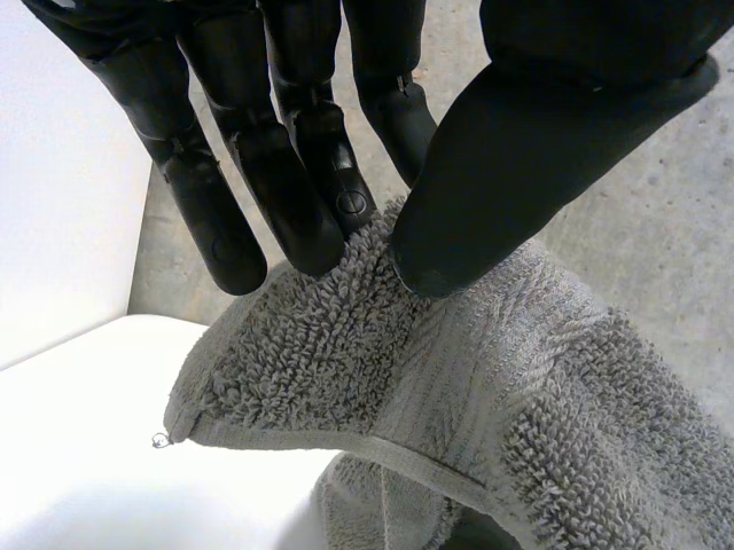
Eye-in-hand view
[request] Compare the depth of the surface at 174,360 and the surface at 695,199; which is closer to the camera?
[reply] the surface at 174,360
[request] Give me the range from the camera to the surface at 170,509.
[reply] 28.7 centimetres
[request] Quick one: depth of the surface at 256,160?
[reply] 11.9 centimetres
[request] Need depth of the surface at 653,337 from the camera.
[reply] 65.9 centimetres
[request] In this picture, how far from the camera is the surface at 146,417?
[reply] 38.5 centimetres
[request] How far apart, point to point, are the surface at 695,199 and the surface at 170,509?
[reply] 72.6 centimetres
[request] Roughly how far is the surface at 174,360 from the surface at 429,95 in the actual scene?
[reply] 46.5 centimetres
